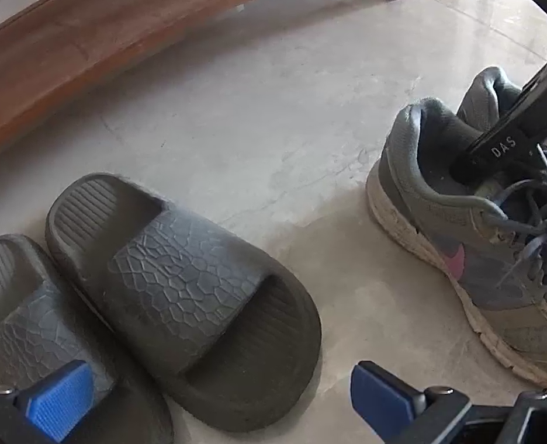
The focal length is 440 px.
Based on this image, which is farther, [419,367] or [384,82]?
[384,82]

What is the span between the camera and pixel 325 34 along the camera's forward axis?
514 millimetres

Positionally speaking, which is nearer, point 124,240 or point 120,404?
point 120,404

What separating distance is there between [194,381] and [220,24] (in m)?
0.484

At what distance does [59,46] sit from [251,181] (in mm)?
255

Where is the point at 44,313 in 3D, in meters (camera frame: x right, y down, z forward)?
(-0.138, 0.054, 0.236)

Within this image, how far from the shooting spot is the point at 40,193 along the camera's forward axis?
40.8 centimetres

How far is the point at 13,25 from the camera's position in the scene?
48.7cm

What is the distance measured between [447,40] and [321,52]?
6.53 inches

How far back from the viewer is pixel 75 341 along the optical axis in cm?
23.0

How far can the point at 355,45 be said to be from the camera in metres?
0.494

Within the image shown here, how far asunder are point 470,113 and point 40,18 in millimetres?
511

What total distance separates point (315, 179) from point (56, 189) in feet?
0.845

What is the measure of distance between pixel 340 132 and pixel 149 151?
0.612 ft

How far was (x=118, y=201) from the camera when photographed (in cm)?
34.0

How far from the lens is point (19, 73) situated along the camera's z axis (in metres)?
0.382

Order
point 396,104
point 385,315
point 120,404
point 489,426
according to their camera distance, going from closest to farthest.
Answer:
point 489,426 → point 120,404 → point 385,315 → point 396,104

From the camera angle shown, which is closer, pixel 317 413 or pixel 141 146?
pixel 317 413

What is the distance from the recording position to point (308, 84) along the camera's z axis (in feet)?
1.489

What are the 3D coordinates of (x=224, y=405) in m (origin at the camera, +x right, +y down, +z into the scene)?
(-0.027, 0.106, 0.237)

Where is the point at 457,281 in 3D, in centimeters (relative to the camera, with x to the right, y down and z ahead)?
(12.5, 3.7, 27.6)

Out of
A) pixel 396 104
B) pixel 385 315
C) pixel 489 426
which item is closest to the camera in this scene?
pixel 489 426

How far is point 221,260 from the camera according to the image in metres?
0.263
